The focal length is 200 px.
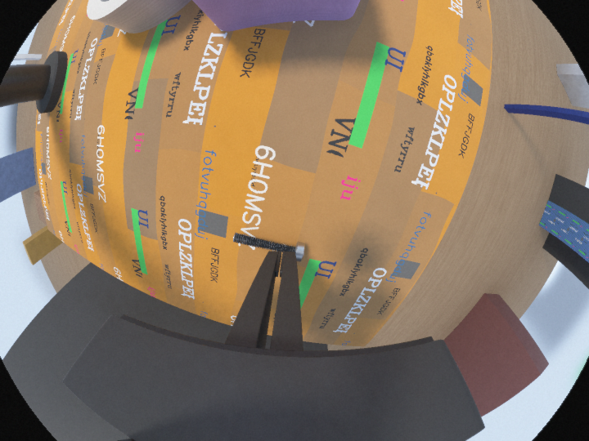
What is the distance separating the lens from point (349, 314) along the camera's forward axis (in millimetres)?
189

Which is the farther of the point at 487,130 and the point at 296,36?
the point at 487,130

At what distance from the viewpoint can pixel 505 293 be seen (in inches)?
50.20

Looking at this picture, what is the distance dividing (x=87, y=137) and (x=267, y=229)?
22.4cm

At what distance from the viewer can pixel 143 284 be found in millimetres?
191

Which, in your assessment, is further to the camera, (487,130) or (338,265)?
(487,130)

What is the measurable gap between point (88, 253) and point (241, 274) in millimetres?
254

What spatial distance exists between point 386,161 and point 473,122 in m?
0.095

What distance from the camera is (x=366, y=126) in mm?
119

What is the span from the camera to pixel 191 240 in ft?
0.524

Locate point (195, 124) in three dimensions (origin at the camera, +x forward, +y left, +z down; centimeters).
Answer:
(12.1, 7.1, -6.9)

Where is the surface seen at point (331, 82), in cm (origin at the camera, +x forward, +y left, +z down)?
(10.8, -2.4, -8.9)

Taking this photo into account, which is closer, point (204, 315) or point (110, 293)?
point (204, 315)

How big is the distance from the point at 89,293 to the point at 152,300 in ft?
0.548

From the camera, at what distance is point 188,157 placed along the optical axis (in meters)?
0.131

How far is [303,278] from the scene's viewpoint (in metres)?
0.170

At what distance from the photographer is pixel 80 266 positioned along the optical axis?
1.350 metres
